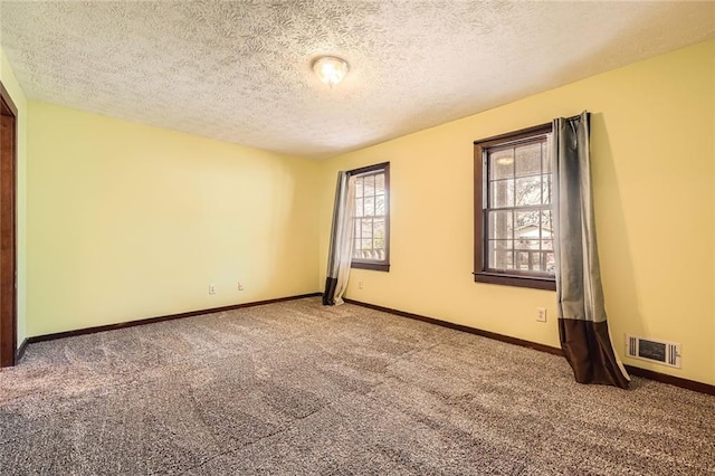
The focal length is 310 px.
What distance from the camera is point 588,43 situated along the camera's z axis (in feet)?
6.93

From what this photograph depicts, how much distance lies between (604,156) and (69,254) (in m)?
5.09

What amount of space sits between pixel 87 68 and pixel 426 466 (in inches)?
140

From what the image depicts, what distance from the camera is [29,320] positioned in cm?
303

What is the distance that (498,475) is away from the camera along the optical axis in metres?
1.38

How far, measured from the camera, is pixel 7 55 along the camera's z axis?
7.41ft

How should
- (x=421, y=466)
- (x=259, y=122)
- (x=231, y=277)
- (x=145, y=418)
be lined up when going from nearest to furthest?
(x=421, y=466) < (x=145, y=418) < (x=259, y=122) < (x=231, y=277)

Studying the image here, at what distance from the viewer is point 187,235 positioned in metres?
4.03

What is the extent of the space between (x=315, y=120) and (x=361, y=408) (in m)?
2.91

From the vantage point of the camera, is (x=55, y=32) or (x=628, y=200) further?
(x=628, y=200)

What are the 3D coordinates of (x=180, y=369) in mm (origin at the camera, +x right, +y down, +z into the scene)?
(-1398, 1037, 2467)

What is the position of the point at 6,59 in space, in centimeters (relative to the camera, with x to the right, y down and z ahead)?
(-259, -131, 230)

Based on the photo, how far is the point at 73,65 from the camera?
240cm

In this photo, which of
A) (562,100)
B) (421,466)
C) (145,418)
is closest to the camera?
(421,466)

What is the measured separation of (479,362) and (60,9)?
12.2ft

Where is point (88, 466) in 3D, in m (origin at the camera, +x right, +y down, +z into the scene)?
(-1.22, 1.04, 1.42)

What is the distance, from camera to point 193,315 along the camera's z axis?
405cm

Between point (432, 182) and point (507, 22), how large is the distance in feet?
6.47

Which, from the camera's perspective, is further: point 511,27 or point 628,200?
point 628,200

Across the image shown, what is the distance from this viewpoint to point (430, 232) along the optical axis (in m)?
3.79

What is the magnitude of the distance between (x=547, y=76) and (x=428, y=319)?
271cm

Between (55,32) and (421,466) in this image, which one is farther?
(55,32)

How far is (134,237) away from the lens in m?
3.63
